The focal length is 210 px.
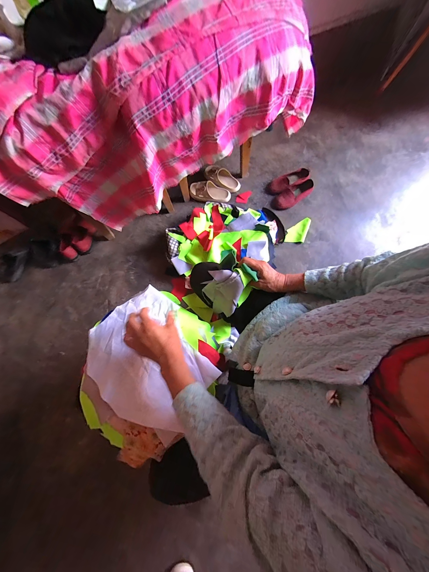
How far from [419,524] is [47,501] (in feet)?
4.063

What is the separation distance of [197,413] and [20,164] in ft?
2.825

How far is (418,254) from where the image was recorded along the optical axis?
243 millimetres

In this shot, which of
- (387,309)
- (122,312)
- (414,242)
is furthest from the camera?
(414,242)

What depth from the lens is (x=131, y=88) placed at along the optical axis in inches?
21.84

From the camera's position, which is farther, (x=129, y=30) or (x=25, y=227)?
(x=25, y=227)

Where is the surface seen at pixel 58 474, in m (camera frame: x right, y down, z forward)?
(-0.635, 0.769, 0.842)

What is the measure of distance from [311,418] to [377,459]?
67mm

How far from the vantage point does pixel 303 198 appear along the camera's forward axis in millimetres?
1038

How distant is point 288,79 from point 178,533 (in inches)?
63.27

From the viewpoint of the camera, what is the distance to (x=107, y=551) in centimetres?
73.6

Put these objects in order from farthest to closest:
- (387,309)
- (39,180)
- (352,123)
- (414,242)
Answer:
1. (352,123)
2. (414,242)
3. (39,180)
4. (387,309)

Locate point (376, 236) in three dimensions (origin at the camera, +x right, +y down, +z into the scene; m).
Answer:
(0.780, -0.238, 0.998)

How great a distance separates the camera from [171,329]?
42.3 cm

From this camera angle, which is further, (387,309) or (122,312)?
(122,312)

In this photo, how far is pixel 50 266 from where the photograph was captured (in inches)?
41.67

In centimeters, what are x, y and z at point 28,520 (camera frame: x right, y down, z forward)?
(-69.3, 87.6, 77.3)

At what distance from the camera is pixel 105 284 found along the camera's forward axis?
1.003m

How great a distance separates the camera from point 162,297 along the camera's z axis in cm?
52.8

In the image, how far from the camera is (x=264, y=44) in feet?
1.883

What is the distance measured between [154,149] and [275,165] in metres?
0.736

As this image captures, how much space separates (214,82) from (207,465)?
0.878 metres

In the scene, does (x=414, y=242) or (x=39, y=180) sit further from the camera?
(x=414, y=242)
